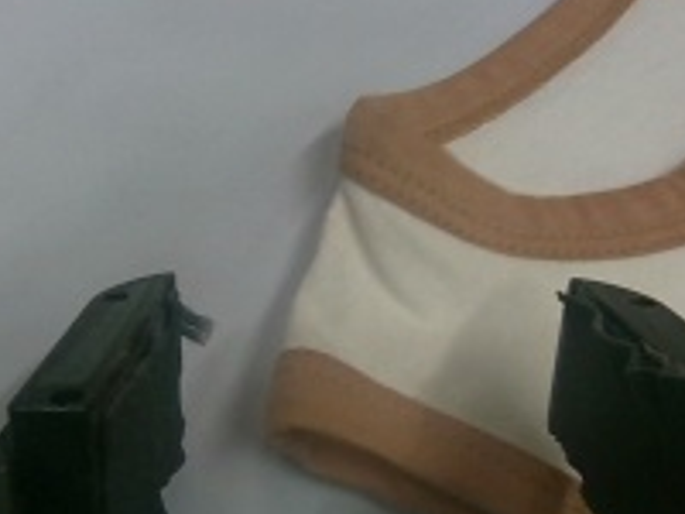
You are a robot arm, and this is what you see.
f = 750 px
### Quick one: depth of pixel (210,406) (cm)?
10.7 cm

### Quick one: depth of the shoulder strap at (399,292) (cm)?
12.0 cm

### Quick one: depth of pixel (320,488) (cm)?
10.4 cm

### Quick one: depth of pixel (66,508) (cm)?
6.5 cm

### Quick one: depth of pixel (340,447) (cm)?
10.4 cm

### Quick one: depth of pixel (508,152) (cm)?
13.6 cm

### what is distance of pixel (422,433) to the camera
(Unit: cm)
10.5 cm

